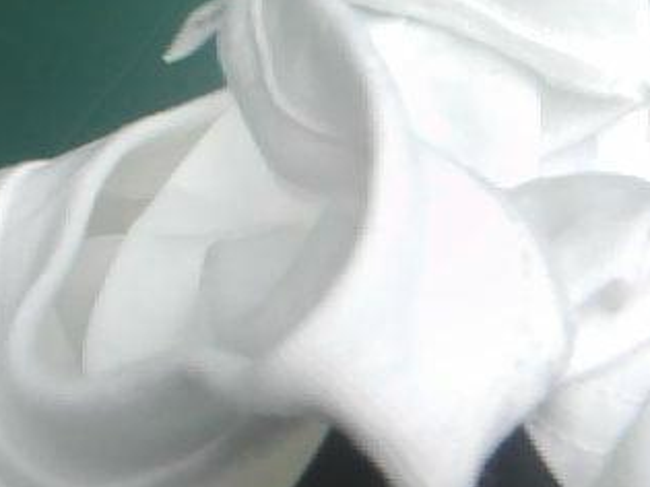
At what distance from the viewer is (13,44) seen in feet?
0.82

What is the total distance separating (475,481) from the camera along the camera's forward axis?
0.10 meters

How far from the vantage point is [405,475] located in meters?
0.10

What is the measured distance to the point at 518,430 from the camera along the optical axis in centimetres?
10.7

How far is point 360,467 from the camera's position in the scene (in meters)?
0.10

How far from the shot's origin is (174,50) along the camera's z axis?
0.25 metres
